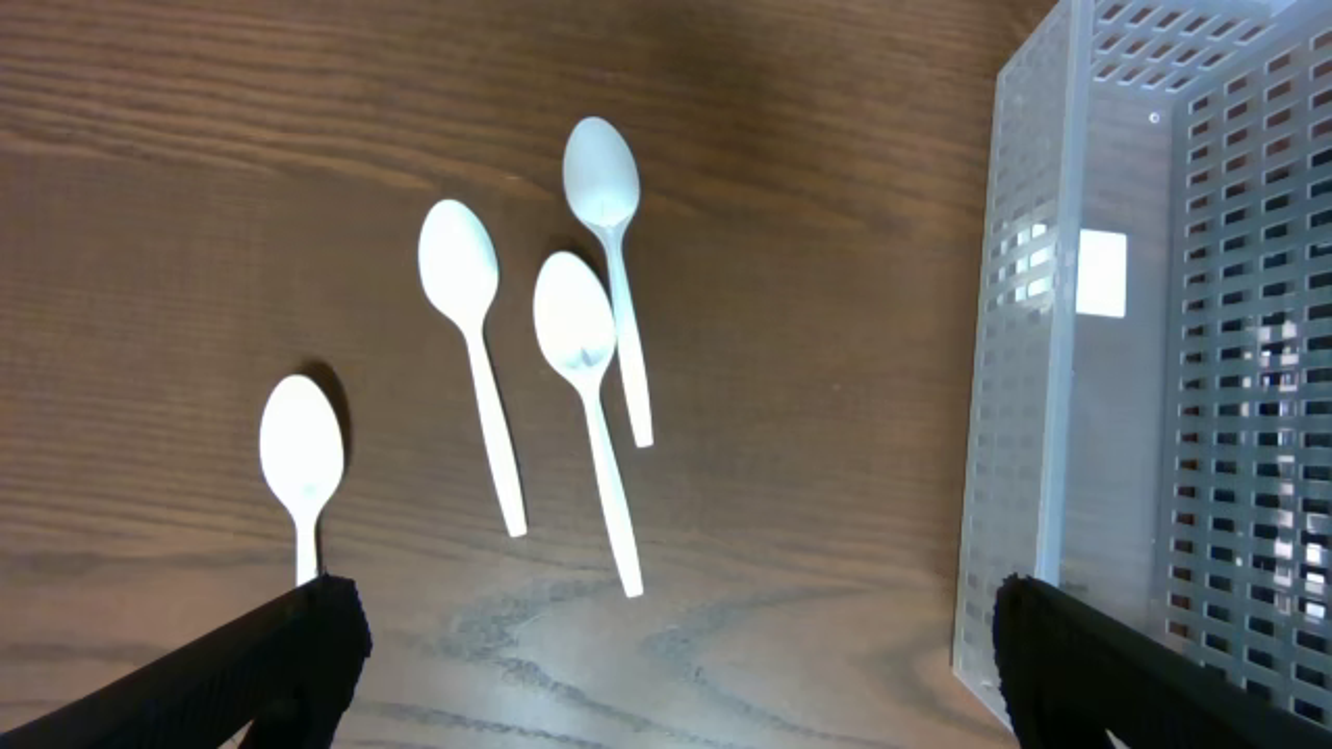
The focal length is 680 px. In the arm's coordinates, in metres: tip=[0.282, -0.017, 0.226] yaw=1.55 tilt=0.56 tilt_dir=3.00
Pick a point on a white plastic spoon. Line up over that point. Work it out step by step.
White plastic spoon: pixel (598, 165)
Spot straight below the gripper: (629, 495)
Gap right in the image ≈ -0.018 m
Gap up in the image ≈ 0.163 m
Image right, in the arm's axes = (cos(yaw), sin(yaw)) = (cos(1.55), sin(1.55)) = (0.021, 1.000)
Image up, in the arm's axes = (-sin(yaw), cos(yaw)) = (-1.000, 0.021)
Move = gap right * image right + gap up * image up = -0.018 * (0.021, 1.000) + 0.163 * (-1.000, 0.021) = (-0.163, -0.015) m
Goal = tip + move = (0.282, -0.017) + (-0.163, -0.015) = (0.119, -0.032) m
Distance to move = sqrt((-0.163)^2 + (-0.015)^2) = 0.164 m
Lined up already (within 0.02 m)? 0.164 >= 0.02, so no
